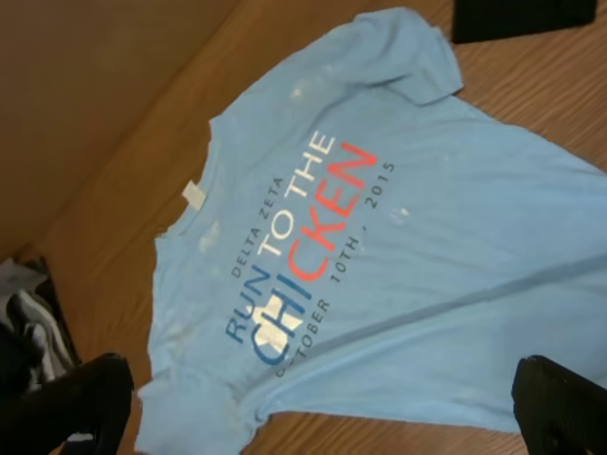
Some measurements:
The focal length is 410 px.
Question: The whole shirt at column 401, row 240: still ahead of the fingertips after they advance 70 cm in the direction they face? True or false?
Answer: False

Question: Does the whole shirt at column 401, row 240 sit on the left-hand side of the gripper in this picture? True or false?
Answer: False

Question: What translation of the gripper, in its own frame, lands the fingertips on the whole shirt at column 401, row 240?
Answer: Right by 9.1 cm; down by 14.4 cm; forward by 35.9 cm

